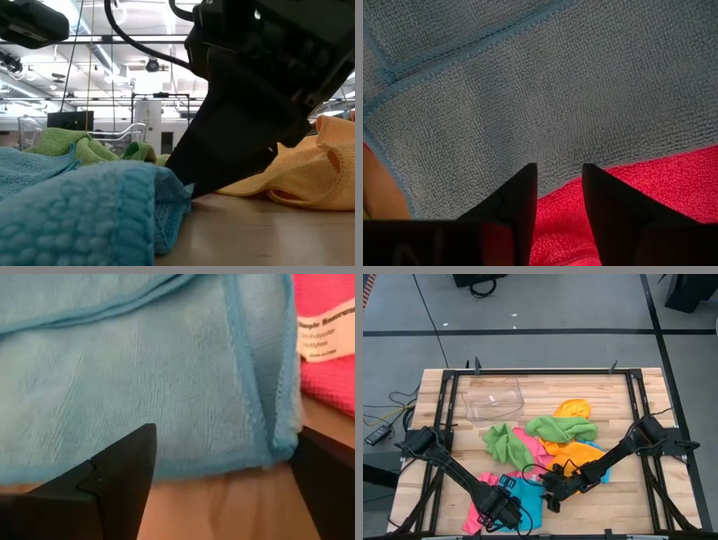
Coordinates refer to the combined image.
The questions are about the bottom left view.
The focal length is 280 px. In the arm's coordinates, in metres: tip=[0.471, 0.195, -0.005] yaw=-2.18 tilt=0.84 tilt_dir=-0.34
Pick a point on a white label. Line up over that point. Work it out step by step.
White label: pixel (333, 329)
Going straight down, the gripper lands at: (228, 433)
Offset right in the image ≈ 0.044 m
Offset up in the image ≈ 0.036 m
Image right, in the arm's axes = (cos(yaw), sin(yaw)) = (cos(-2.18), sin(-2.18)) = (-0.572, -0.820)
Image up, in the arm's axes = (-sin(yaw), cos(yaw)) = (0.820, -0.572)
Move = offset right * image right + offset up * image up = 0.044 * (-0.572, -0.820) + 0.036 * (0.820, -0.572) = (0.004, -0.057) m
New position = tip + move = (0.471, 0.195) + (0.004, -0.057) = (0.475, 0.138) m
Length of the move = sqrt(0.004^2 + (-0.057)^2) = 0.057 m
Already lined up (within 0.02 m)? 0.057 >= 0.02, so no
